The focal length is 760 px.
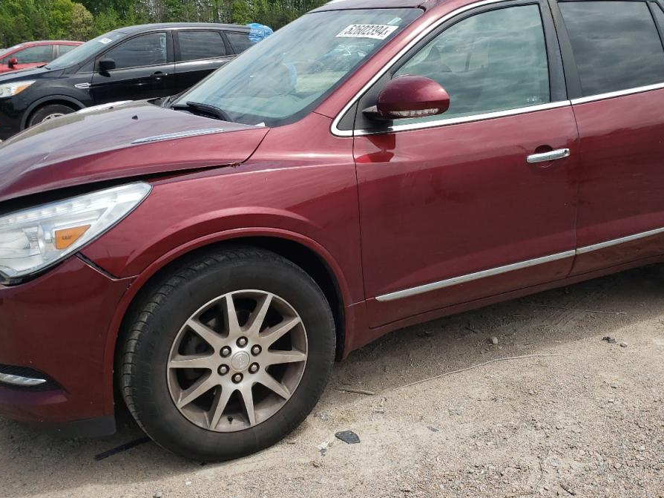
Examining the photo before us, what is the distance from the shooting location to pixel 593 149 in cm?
358

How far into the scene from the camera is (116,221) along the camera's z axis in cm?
274

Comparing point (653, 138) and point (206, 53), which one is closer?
point (653, 138)

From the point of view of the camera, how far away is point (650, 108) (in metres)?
3.74

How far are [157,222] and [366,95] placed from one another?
105 cm

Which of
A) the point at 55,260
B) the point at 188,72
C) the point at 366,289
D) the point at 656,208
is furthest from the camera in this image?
the point at 188,72

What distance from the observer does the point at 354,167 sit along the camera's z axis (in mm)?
3118

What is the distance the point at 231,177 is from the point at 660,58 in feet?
8.01

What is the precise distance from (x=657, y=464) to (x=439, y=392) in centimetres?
102

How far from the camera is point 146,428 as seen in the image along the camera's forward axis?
2.92m

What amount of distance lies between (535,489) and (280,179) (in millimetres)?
1513

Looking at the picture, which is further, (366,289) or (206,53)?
(206,53)

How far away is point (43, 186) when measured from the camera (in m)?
2.81

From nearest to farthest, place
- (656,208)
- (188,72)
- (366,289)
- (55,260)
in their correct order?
(55,260) < (366,289) < (656,208) < (188,72)

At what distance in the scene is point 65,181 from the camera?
2815 millimetres

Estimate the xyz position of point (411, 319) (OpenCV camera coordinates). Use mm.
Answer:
(364, 322, 3469)

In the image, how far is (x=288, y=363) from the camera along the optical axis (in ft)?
10.2

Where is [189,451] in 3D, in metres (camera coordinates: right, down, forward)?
(-0.54, 0.77, 2.98)

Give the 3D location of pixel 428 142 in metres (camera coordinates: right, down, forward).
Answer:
(0.42, -0.46, 3.26)

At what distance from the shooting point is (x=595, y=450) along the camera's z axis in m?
3.02

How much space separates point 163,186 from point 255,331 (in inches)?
25.8

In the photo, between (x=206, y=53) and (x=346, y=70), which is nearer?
(x=346, y=70)

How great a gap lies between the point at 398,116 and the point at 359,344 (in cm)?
103
